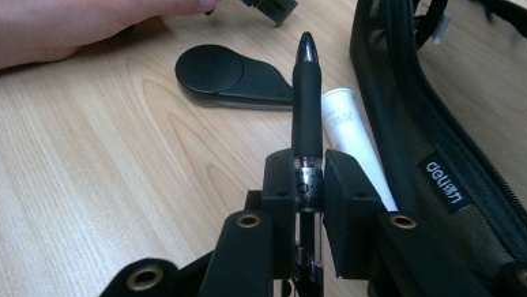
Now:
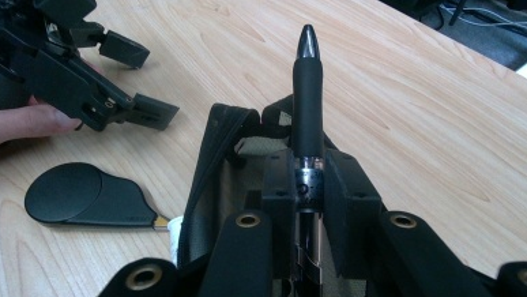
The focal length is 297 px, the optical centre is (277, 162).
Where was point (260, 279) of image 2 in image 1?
on the gripper
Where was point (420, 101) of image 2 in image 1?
hidden
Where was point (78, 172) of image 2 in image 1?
[217, 52]
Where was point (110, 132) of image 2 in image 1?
[226, 26]
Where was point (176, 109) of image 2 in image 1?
[295, 5]
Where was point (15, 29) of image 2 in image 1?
moved
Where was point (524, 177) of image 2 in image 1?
out of view
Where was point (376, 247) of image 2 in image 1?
on the gripper
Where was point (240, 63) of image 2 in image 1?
out of view
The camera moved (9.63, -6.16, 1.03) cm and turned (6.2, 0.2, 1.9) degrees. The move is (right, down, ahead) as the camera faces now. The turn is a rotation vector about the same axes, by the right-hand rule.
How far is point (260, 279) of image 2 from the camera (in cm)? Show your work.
Match in image 1: it moves with the camera, so can't triangulate
Depth ≈ 5.5 cm
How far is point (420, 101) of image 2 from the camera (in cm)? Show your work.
Match in image 1: hidden, so can't triangulate
Depth ≈ 29.8 cm
